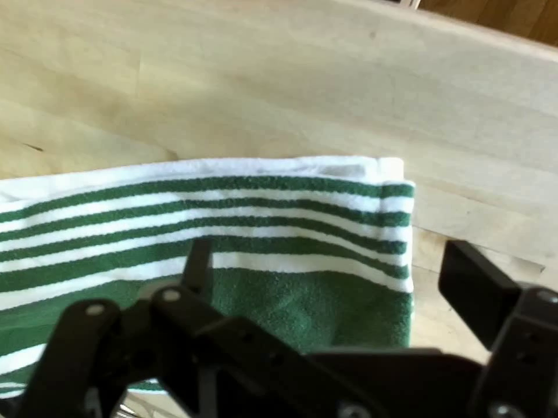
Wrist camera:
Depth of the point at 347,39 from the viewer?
Approx. 0.183 metres

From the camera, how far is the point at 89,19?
Approx. 0.191 metres

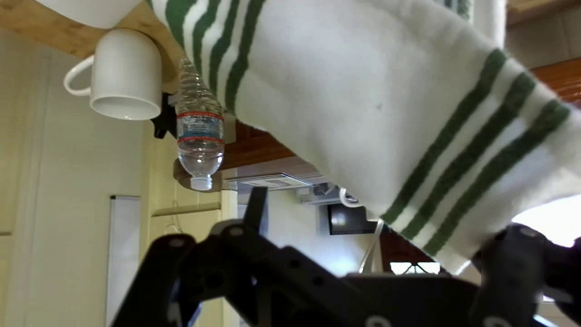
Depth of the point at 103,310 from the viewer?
Approx. 1.464 metres

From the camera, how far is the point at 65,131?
Approx. 1.469 metres

